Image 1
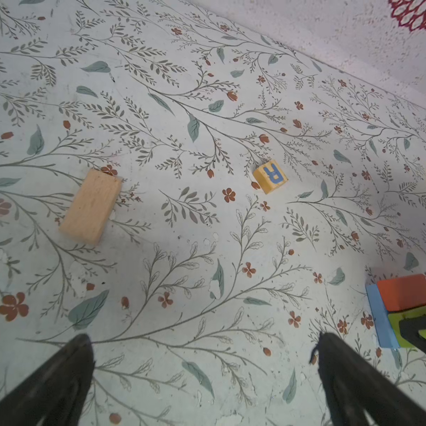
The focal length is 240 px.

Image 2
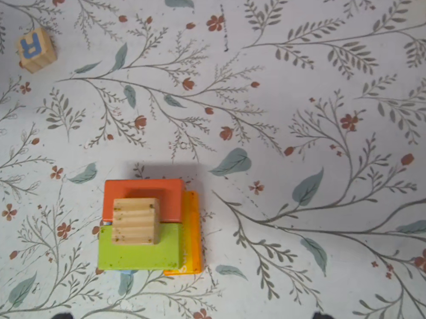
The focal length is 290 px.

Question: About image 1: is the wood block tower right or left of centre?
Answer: Right

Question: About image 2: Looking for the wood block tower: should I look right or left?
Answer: Left

